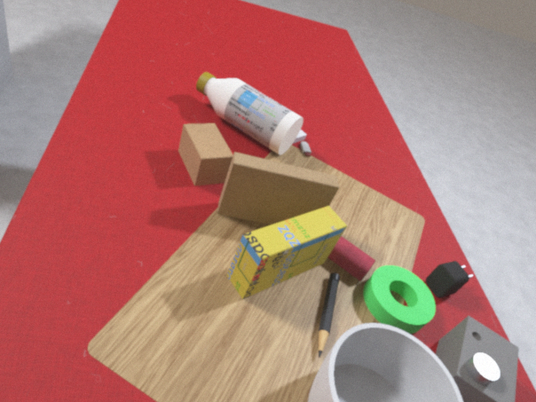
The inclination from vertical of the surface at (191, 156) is 0 deg.
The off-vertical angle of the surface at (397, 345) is 4 deg.
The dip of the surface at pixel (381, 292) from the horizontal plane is 0 deg.
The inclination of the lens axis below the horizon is 41 deg.
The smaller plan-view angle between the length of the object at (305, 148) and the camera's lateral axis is 80 deg.
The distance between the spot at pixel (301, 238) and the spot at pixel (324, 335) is 0.090 m.
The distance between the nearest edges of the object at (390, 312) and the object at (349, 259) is 0.005 m.
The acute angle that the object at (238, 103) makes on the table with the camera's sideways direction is 32 deg.
